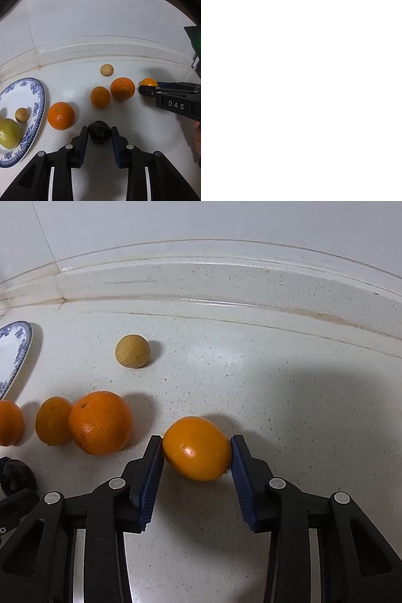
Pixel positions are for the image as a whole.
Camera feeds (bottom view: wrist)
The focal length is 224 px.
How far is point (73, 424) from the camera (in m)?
0.115
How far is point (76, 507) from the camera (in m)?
0.065
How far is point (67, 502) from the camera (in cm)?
6.6
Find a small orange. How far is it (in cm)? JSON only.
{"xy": [196, 448], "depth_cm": 10.1}
